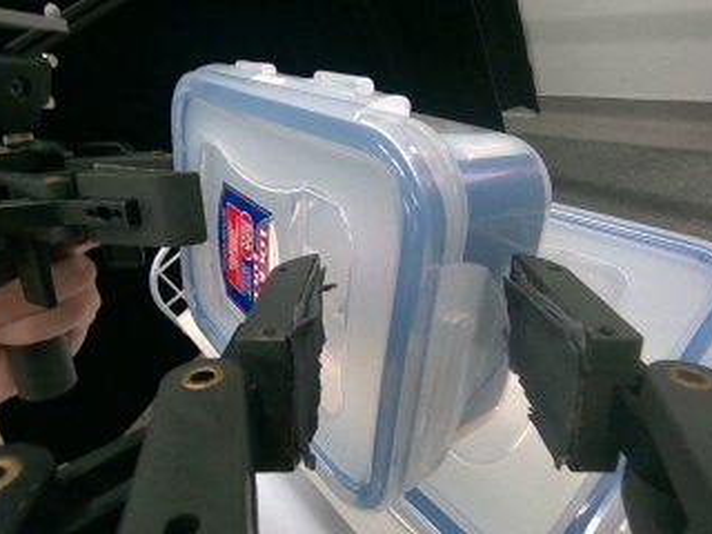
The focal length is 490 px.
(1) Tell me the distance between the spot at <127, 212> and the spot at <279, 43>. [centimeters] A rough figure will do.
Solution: 115 cm.
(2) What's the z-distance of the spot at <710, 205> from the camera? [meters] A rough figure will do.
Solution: 1.20 m.
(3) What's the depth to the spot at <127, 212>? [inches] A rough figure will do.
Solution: 6 in.
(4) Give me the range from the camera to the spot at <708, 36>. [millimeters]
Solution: 1228 mm.
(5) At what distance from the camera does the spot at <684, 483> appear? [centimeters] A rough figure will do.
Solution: 5 cm.
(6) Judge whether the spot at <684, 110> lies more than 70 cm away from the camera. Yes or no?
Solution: Yes.
